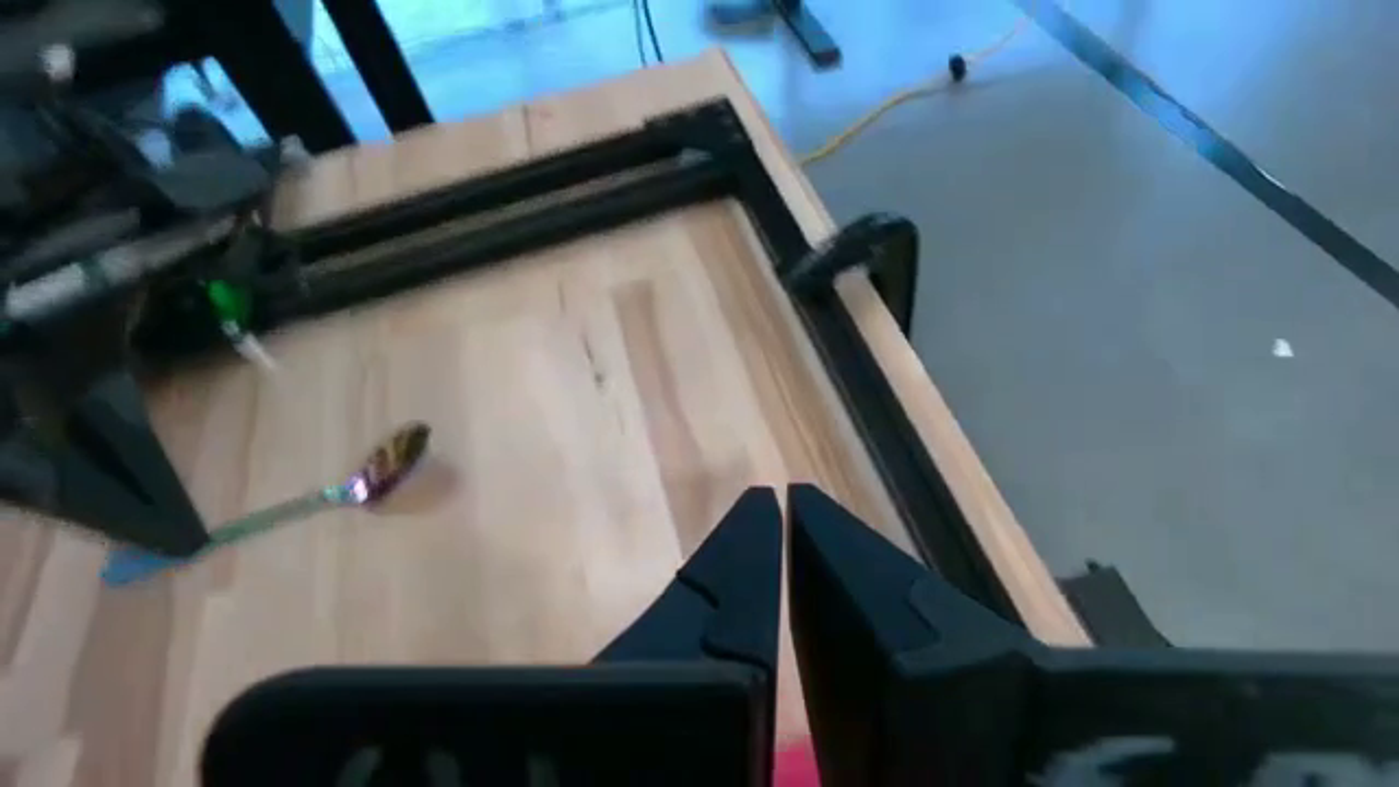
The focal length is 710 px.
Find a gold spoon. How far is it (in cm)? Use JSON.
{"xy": [377, 479], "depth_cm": 34.8}
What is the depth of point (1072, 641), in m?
0.26
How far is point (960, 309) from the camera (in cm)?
147.2
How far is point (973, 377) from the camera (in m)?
1.37
